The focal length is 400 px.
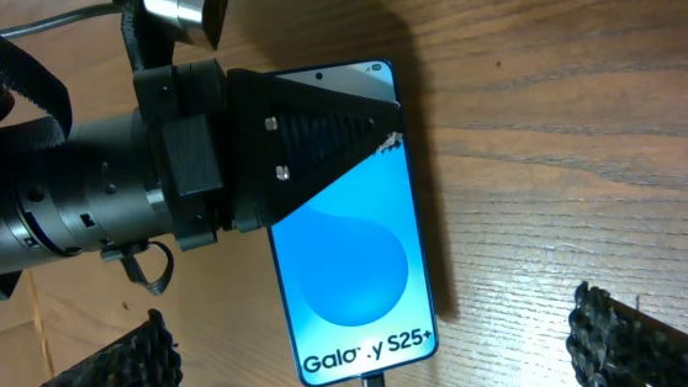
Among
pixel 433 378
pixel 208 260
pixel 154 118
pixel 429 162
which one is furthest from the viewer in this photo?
pixel 208 260

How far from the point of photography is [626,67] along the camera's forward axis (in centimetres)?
15.4

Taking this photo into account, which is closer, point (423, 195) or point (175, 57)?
point (423, 195)

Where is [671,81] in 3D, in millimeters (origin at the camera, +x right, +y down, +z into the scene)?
(124, -42, 146)

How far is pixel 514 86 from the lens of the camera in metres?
0.18

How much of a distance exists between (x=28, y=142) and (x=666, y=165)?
249 millimetres

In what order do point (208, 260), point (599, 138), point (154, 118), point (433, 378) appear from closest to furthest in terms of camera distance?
1. point (154, 118)
2. point (599, 138)
3. point (433, 378)
4. point (208, 260)

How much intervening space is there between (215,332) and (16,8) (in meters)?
0.55

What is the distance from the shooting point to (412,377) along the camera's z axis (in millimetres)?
248

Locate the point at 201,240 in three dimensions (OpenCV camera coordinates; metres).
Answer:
(-0.050, 0.017, 0.143)

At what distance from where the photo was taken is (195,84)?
0.471 feet

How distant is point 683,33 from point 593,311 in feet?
0.41

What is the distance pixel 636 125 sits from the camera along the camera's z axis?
155mm

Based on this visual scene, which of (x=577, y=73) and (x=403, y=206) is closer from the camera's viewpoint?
(x=577, y=73)

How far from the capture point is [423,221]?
224 mm

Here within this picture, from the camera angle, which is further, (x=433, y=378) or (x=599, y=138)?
(x=433, y=378)

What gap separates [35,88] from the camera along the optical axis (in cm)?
14.2

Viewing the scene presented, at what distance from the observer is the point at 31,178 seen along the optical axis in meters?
0.15

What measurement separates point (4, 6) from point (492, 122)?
741 millimetres

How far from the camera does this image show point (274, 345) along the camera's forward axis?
0.33m

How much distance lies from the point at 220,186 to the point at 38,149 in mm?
78

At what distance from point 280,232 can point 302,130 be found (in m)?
0.05

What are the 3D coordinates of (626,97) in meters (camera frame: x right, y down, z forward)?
(0.114, -0.038, 0.155)
